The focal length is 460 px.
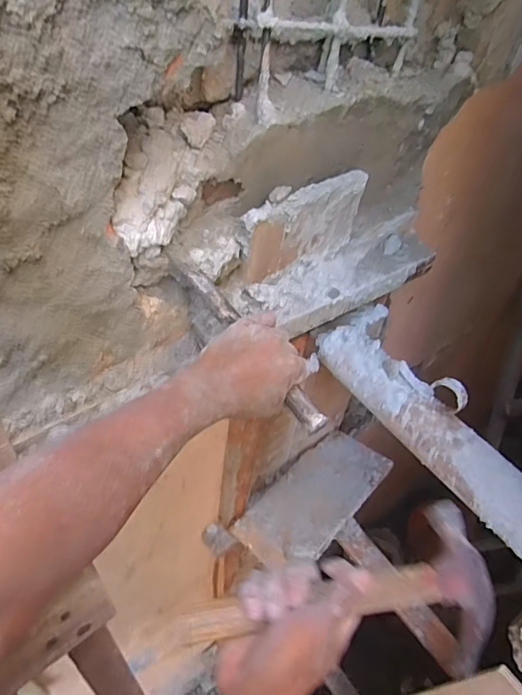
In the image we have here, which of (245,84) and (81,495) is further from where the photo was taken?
(245,84)

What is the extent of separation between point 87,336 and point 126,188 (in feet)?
0.55

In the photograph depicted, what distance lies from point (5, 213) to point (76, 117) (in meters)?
0.10

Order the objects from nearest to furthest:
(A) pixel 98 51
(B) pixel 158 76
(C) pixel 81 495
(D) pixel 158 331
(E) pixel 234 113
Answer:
(C) pixel 81 495 → (A) pixel 98 51 → (B) pixel 158 76 → (E) pixel 234 113 → (D) pixel 158 331

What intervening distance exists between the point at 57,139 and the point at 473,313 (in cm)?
132.2

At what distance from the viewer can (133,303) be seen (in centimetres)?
52.9

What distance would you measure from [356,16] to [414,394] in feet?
1.63

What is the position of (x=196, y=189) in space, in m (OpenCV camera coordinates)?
(-0.073, -0.180, 0.526)

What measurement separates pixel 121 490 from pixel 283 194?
1.314 feet

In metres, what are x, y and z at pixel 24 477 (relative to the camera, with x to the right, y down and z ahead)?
(-0.129, 0.071, 0.251)

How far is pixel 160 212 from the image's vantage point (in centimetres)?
49.5

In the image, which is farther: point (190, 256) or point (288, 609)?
point (190, 256)

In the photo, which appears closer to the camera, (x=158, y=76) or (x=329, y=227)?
(x=158, y=76)

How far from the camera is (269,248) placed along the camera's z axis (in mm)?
592

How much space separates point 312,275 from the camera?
65.9 cm

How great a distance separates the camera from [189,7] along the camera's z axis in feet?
1.15

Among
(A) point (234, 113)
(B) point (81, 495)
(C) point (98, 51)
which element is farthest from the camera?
(A) point (234, 113)

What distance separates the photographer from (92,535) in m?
0.28

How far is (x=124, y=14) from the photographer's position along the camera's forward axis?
0.33 meters

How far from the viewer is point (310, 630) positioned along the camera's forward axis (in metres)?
0.34

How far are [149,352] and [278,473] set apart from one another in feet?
2.10

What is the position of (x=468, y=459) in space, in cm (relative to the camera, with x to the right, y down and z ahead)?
(25.0, 13.5, 55.6)

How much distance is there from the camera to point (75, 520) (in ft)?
0.86
